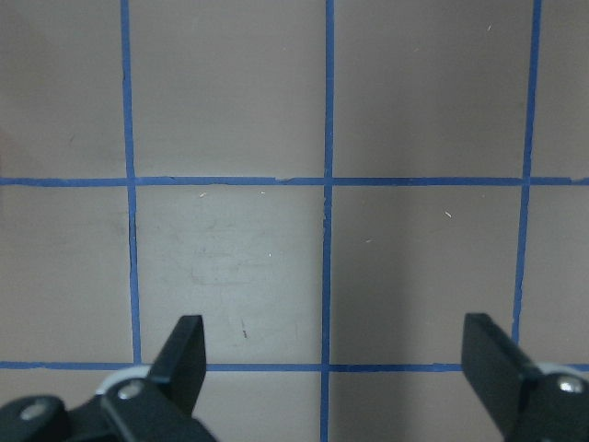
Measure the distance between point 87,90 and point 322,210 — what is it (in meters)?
0.31

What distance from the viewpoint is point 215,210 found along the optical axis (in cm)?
52.0

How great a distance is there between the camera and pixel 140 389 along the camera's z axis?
0.10 metres

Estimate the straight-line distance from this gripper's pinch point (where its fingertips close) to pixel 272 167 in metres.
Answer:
0.37

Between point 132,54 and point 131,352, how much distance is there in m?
0.36

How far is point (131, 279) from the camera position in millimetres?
530

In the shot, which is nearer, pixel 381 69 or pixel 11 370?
pixel 381 69

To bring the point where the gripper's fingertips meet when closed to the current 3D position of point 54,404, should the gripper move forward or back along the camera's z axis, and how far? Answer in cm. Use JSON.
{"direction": "back", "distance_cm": 6.6}

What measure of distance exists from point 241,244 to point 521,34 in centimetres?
41.0

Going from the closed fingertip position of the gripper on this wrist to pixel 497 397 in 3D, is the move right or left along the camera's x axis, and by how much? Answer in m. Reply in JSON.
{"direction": "right", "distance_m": 0.042}

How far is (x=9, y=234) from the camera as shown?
0.52m

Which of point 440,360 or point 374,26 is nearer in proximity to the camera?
point 374,26

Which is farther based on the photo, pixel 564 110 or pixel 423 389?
pixel 423 389

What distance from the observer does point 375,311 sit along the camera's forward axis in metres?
0.54

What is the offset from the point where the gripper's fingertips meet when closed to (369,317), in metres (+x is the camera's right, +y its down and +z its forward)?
(0.073, 0.083, 0.377)

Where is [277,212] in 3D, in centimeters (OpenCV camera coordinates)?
(-3.0, -0.9, 52.1)

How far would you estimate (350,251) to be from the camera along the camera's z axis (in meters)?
0.53

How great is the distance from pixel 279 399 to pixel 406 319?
0.19 m

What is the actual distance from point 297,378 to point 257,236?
0.622 feet

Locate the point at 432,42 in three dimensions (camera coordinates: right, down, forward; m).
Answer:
(0.150, -0.204, 0.497)

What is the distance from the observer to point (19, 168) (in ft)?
1.68

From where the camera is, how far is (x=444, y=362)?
0.54 metres

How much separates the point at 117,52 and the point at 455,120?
402 mm

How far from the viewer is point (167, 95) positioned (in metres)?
0.50

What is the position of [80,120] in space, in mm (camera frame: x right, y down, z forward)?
(-261, -117, 507)
